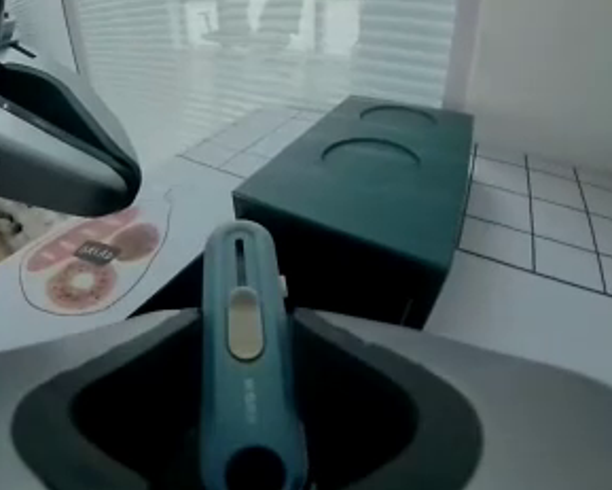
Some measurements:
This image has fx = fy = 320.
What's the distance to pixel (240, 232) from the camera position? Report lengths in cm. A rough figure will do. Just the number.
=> 12
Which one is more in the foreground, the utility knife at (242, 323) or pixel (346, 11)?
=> utility knife at (242, 323)
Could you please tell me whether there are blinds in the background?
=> Yes, there are blinds in the background.
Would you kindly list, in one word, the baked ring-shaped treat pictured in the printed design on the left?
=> Donut
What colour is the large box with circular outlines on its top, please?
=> The large box is dark green.
